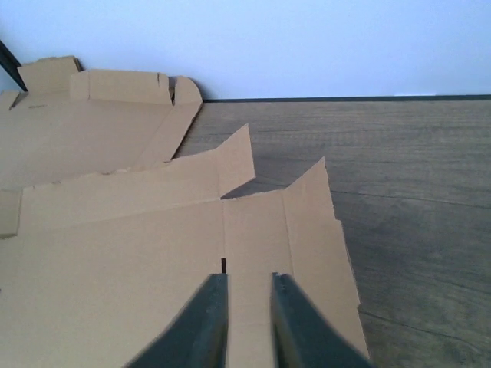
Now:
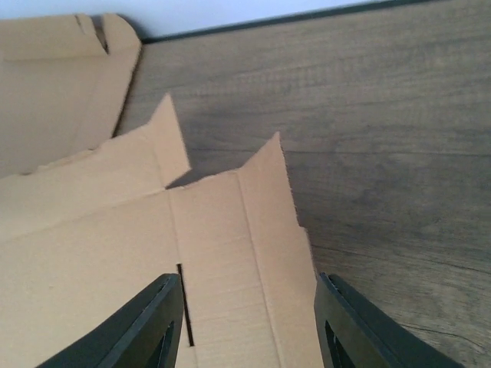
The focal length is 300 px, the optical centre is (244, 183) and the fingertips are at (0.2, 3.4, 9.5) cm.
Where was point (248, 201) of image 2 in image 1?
[289, 213]
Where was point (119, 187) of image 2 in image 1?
[182, 193]
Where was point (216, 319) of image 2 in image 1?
[251, 306]
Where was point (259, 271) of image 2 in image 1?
[293, 269]
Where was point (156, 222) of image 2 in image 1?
[208, 223]
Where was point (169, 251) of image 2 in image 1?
[216, 247]
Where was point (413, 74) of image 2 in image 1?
[421, 146]
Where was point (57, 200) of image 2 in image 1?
[127, 197]
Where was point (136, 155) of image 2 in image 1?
[201, 170]
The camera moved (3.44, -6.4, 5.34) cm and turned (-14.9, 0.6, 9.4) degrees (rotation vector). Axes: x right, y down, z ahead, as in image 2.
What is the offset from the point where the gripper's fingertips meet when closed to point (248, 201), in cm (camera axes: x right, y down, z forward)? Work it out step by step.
Match in image 1: (289, 213)
Lens distortion: small
Without the rotation = (289, 213) rotated by (14.9, -0.6, -9.4) degrees = (284, 127)
Disparity in y = 127 - 201 = -74 px
Pixels from centre = 127 - 183 = -56 px
Depth = (focal length * move down - pixels from centre * move ahead) / disparity = (300 * (-6.4) - (-56) * 5.34) / (-74) = (-1920 - (-299.04)) / (-74) = -1620.96 / (-74) = 21.9 cm
Right of the camera = (x - centre x) * depth / focal length = (248 - 244) * 21.9 / 300 = 0.3 cm
Down from the camera = (y - centre y) * depth / focal length = (201 - 183) * 21.9 / 300 = 1.3 cm
From the fingertips = (right, down, depth) - fingertips = (0.3, 1.3, 21.9) - (0.2, 3.4, 9.5) = (0.1, -2.1, 12.4) cm
Between the fingers? no
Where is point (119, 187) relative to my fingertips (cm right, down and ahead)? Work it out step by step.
Match in image 1: (182, 193)
Lens distortion: small
Without the rotation = (182, 193) rotated by (14.9, -0.6, -9.4) degrees = (173, 125)
Disparity in y = 125 - 187 = -62 px
Pixels from centre = 125 - 183 = -58 px
Depth = (focal length * move down - pixels from centre * move ahead) / disparity = (300 * (-6.4) - (-58) * 5.34) / (-62) = (-1920 - (-309.72)) / (-62) = -1610.28 / (-62) = 26.0 cm
Right of the camera = (x - centre x) * depth / focal length = (119 - 244) * 26.0 / 300 = -10.8 cm
Down from the camera = (y - centre y) * depth / focal length = (187 - 183) * 26.0 / 300 = 0.3 cm
From the fingertips = (right, down, depth) - fingertips = (-10.8, 0.3, 26.0) - (0.2, 3.4, 9.5) = (-11.0, -3.1, 16.5) cm
Between the fingers? no
